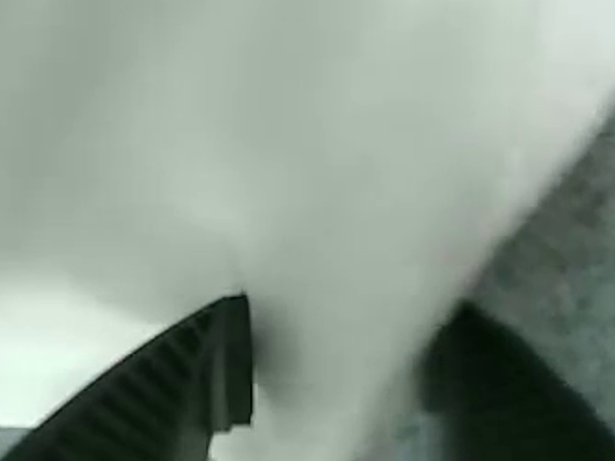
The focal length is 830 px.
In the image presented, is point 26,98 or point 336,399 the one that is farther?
point 336,399

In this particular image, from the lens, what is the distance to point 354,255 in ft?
0.48

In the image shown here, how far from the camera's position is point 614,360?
0.14 m

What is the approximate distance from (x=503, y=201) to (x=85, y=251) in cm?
7.1

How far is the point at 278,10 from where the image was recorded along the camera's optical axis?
126 millimetres

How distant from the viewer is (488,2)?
126mm

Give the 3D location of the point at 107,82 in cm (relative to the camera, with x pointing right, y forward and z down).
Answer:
(-3.2, 13.1, -2.4)

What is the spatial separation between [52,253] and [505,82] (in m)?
0.08

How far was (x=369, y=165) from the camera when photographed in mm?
138

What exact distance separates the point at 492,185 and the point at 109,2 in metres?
0.07

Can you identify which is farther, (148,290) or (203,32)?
(148,290)

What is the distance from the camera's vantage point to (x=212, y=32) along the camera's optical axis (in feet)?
0.42

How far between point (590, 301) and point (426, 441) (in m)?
0.04

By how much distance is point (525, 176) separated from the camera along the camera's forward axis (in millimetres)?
128

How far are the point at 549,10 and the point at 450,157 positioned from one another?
0.03 m

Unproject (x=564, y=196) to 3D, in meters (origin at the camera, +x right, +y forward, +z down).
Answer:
(0.038, 0.123, -0.005)

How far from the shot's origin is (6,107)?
0.432 ft

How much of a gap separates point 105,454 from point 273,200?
48mm

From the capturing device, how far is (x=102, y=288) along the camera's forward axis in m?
0.15

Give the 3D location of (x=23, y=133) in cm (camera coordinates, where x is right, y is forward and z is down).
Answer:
(-4.6, 13.4, -1.6)
